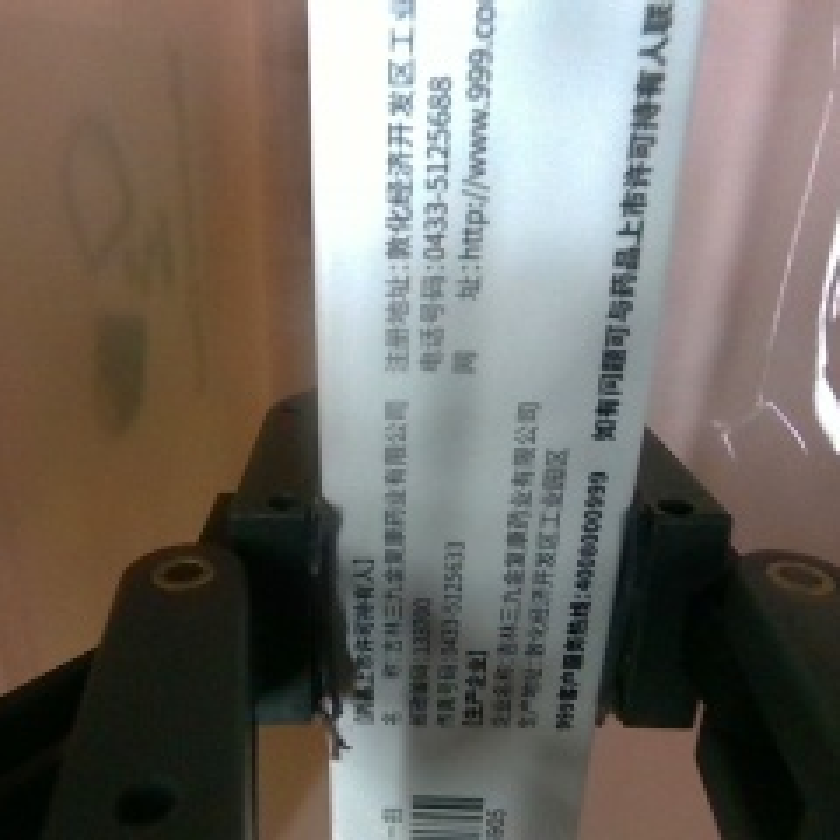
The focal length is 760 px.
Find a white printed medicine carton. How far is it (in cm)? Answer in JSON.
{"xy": [477, 351], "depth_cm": 6.7}
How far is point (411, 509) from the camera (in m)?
0.073
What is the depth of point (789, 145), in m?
0.138
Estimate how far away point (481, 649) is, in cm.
7.9
